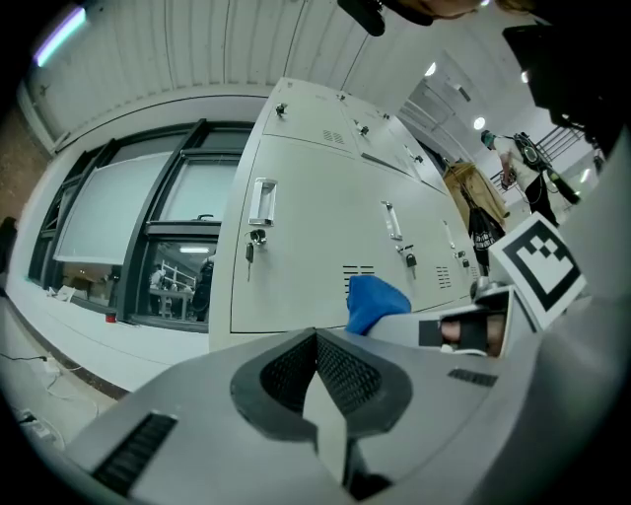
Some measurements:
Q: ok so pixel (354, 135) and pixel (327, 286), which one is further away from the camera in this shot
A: pixel (354, 135)
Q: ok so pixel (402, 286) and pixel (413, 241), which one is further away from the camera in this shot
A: pixel (413, 241)
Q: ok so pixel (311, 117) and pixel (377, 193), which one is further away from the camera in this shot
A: pixel (311, 117)
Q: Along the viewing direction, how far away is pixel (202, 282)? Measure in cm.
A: 85.5
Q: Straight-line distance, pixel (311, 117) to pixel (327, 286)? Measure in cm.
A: 56.6
